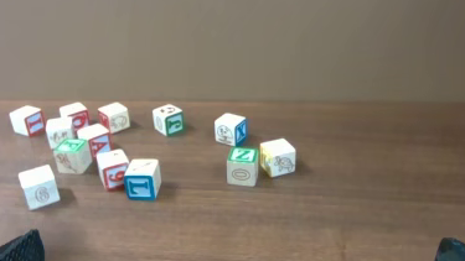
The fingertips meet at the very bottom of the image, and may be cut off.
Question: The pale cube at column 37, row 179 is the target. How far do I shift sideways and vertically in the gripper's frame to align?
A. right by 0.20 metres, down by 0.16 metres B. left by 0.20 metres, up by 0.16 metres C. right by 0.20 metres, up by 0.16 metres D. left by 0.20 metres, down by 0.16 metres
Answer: D.

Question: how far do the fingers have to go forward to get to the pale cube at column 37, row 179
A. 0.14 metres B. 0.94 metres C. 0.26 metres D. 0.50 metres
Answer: C.

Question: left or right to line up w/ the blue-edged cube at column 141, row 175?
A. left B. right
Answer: A.

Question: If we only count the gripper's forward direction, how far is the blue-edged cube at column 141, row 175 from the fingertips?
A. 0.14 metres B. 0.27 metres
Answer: B.

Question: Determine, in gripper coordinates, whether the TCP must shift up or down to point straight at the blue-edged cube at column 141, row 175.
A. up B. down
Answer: B.

